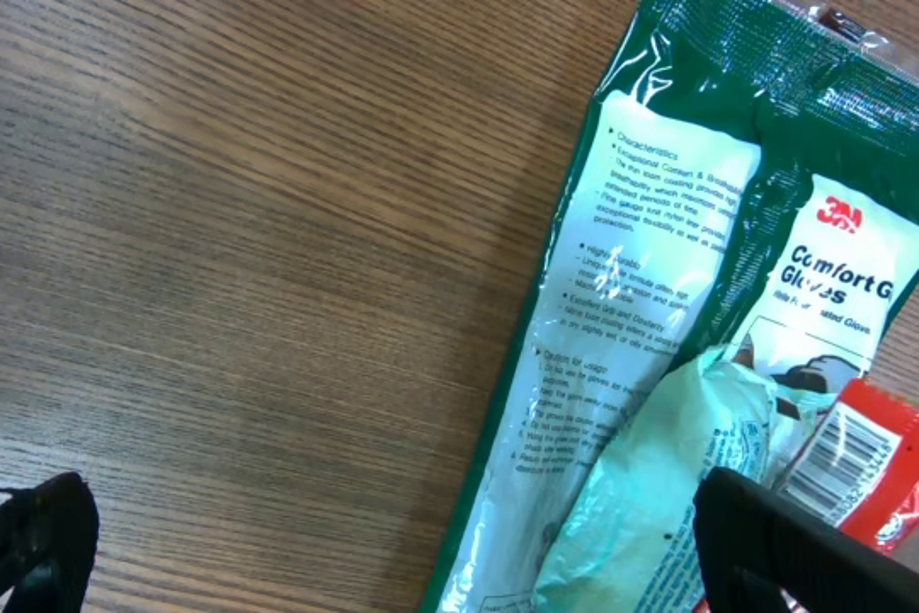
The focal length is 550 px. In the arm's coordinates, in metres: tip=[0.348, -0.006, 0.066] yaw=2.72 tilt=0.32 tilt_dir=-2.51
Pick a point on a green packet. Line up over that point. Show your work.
Green packet: pixel (749, 229)
Spot straight below the gripper: (364, 371)
Gap right in the image ~ 0.117 m
Gap up in the image ~ 0.046 m
Image right, in the arm's axes = (cos(yaw), sin(yaw)) = (cos(2.72), sin(2.72)) = (-0.912, 0.409)
Image up, in the arm's axes = (-sin(yaw), cos(yaw)) = (-0.409, -0.912)
Move = gap right * image right + gap up * image up = 0.117 * (-0.912, 0.409) + 0.046 * (-0.409, -0.912) = (-0.126, 0.006) m
Goal = tip + move = (0.348, -0.006) + (-0.126, 0.006) = (0.222, 0.000) m
Length of the move = sqrt((-0.126)**2 + 0.006**2) = 0.126 m
Lined up already (within 0.02 m)? 0.126 >= 0.02, so no
